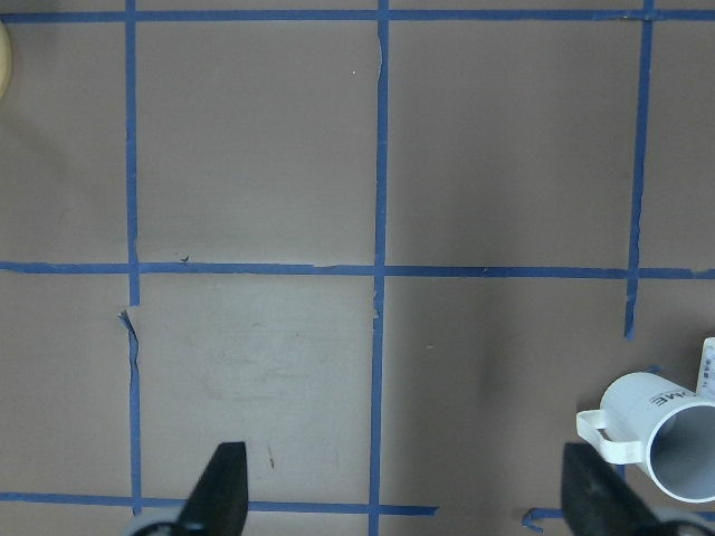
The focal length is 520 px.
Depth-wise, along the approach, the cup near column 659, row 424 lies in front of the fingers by 23 cm.
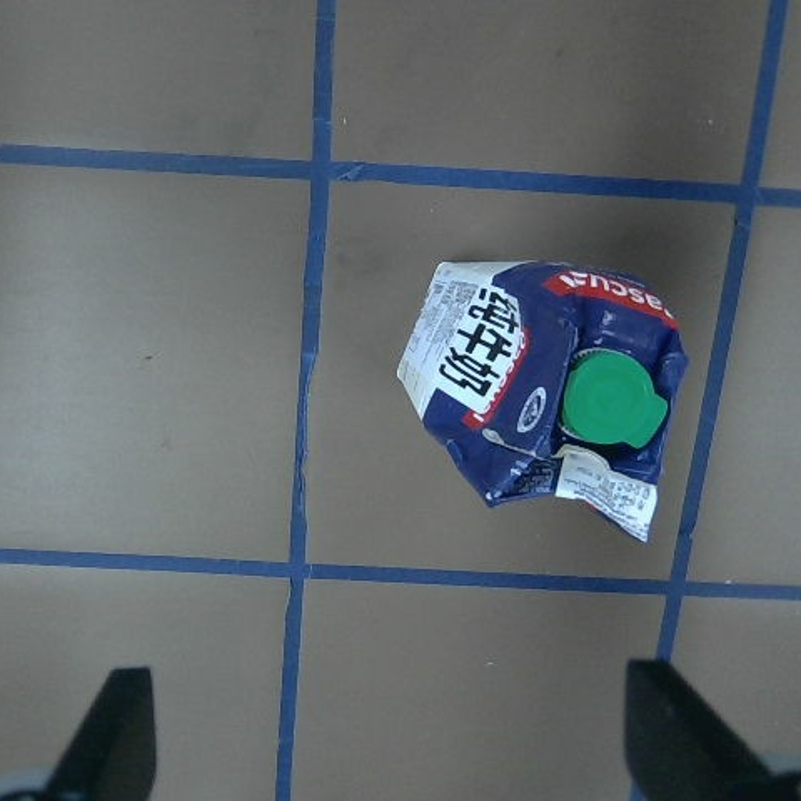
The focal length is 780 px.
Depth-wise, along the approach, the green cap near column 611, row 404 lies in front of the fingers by 10 cm.
